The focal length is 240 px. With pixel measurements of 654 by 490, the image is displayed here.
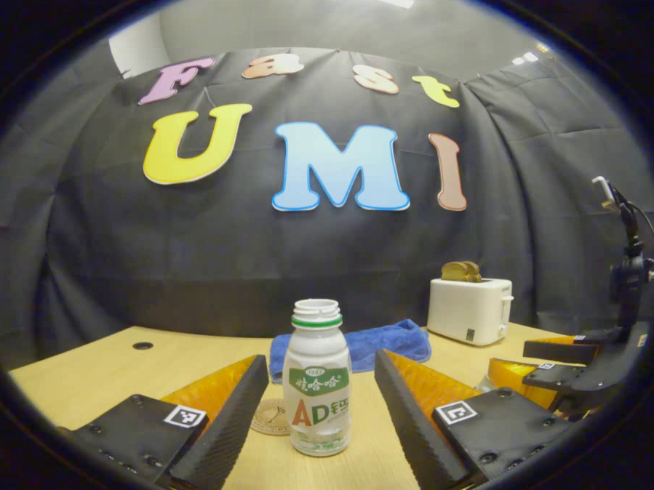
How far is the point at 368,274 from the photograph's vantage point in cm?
61.5

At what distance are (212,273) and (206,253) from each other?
2.53 inches

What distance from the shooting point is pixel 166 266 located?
1.763 ft

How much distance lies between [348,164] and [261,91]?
44.5 cm

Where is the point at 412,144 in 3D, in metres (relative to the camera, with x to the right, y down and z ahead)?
(0.292, -0.390, 0.687)

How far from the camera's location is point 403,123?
0.692m

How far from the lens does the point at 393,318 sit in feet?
2.035

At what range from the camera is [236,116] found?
23.41 inches

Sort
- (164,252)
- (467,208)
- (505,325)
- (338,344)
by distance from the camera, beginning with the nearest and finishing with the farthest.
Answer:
(338,344), (505,325), (164,252), (467,208)

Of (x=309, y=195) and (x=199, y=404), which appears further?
(x=309, y=195)

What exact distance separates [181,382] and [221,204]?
500 mm

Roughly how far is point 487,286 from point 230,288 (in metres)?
0.640

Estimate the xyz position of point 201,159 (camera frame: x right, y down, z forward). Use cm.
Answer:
(-36.3, -29.0, 56.7)

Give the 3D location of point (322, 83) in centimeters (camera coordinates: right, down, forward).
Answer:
(-0.5, -67.0, 65.6)

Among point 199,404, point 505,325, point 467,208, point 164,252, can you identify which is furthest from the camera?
point 467,208

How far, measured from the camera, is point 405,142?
68.3 cm

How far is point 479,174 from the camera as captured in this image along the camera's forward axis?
0.744 m

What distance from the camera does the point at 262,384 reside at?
120 millimetres

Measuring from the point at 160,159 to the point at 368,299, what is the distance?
2.620 ft

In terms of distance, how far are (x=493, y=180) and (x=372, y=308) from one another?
2.560 ft

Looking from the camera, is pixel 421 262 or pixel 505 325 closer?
pixel 505 325

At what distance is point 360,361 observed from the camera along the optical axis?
0.422 meters

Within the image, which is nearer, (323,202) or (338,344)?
(338,344)
